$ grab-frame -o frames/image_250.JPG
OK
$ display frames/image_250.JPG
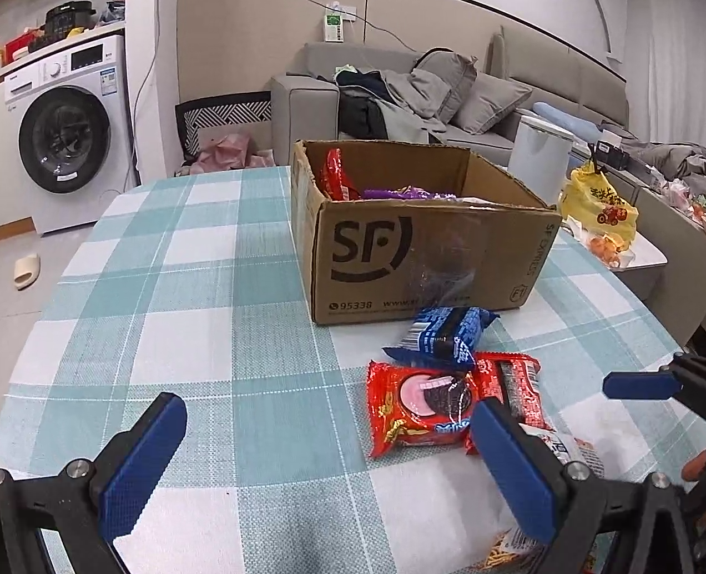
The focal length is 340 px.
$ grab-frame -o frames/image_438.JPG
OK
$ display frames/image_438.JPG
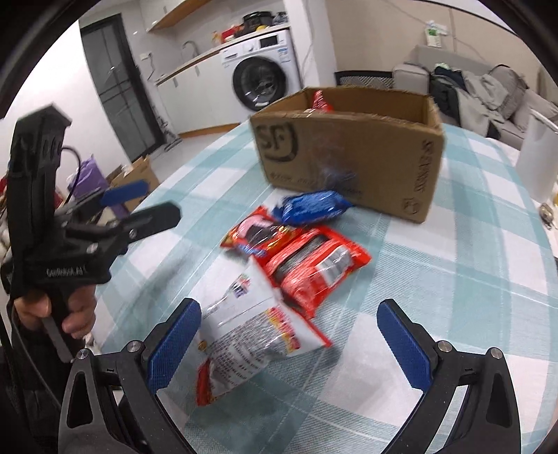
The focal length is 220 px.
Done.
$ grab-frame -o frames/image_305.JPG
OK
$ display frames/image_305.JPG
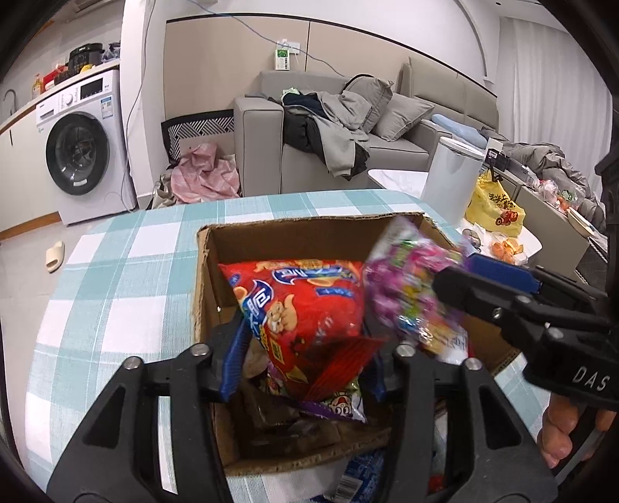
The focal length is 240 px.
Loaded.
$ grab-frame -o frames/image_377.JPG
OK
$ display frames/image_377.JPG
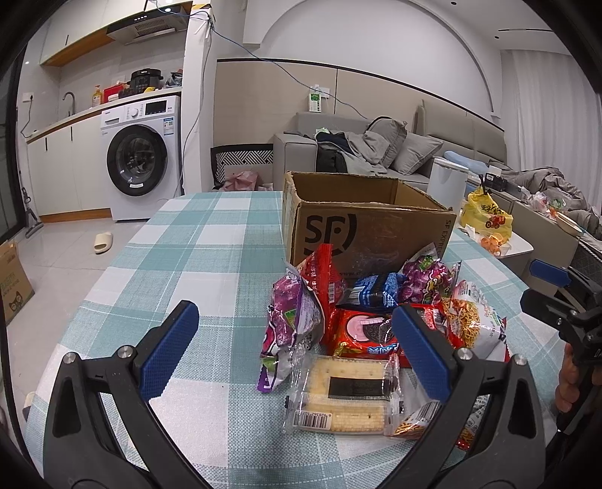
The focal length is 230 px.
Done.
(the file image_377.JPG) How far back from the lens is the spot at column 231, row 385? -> The depth is 15.4 cm.
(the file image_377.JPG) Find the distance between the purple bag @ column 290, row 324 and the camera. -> Depth: 15.8 cm.
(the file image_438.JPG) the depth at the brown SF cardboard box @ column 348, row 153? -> Close to 17.7 cm.
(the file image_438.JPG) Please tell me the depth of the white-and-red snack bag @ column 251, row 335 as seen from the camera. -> Estimated at 11.2 cm.
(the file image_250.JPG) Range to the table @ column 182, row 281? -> The table @ column 182, row 281 sits about 29.9 cm away.
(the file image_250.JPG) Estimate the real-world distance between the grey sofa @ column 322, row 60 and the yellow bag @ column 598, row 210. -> 149.9 cm or so.
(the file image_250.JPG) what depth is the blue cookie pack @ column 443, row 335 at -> Depth: 22.2 cm.
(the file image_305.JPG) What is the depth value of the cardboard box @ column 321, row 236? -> Roughly 19.6 cm.
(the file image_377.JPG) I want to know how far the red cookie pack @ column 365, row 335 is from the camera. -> Looks like 17.9 cm.
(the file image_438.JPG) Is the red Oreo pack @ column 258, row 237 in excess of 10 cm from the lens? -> yes
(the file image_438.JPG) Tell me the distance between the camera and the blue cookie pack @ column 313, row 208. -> Depth: 18.7 cm.
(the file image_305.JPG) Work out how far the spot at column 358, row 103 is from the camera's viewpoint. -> It's 121.4 cm away.
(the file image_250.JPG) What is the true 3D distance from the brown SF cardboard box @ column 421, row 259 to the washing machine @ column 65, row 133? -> roughly 160.7 cm
